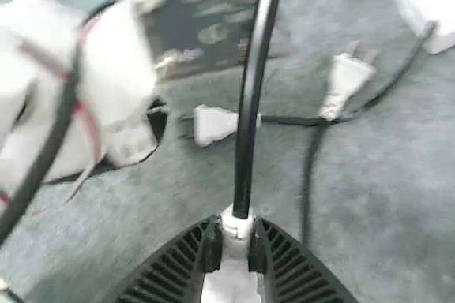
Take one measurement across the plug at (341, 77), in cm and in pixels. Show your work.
Actual size ≈ 2.2 cm
Edges: (331, 68), (357, 91)
Size in pixels = sqrt((357 - 331)^2 + (91 - 68)^2) = 35 px
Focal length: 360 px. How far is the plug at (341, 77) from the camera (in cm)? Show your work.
Depth = focal length * actual size / size in pixels = 360 * 2.2 / 35 = 22.6 cm
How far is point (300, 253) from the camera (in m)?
0.11
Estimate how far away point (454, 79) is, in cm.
21.6
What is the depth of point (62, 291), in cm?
21.4
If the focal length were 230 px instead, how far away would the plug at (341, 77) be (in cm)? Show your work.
Depth = focal length * actual size / size in pixels = 230 * 2.2 / 35 = 14.5 cm
